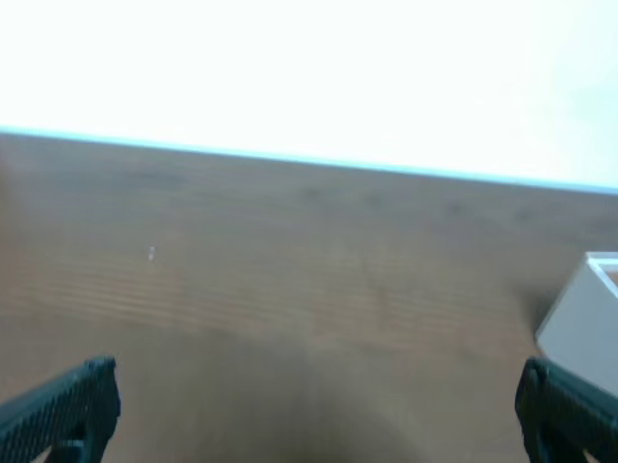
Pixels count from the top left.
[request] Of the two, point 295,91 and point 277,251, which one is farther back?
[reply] Point 295,91 is farther.
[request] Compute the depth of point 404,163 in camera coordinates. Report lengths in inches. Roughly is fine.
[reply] 25 inches, roughly.
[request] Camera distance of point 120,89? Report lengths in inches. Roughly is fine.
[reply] It's roughly 23 inches from the lens.
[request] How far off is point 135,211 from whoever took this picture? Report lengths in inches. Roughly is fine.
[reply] Point 135,211 sits about 20 inches away.
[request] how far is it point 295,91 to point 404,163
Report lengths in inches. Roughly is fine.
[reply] I'd say 8 inches.
